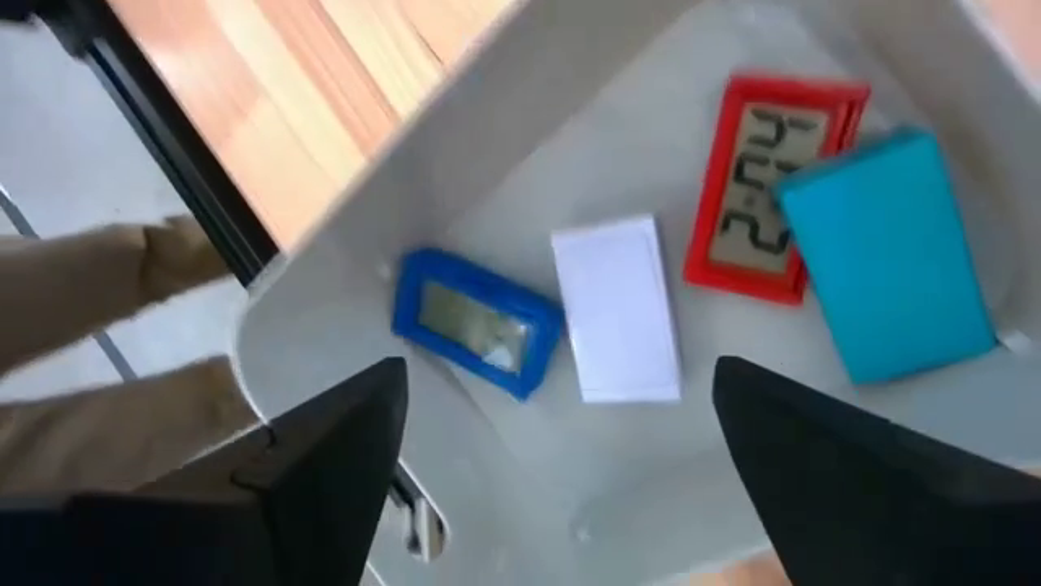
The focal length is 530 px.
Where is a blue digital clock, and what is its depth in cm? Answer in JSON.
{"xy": [472, 316], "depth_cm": 20.2}
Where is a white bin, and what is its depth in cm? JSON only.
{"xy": [588, 494], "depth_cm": 20.8}
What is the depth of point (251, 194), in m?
0.25
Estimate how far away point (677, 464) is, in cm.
19.3
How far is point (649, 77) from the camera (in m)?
0.17
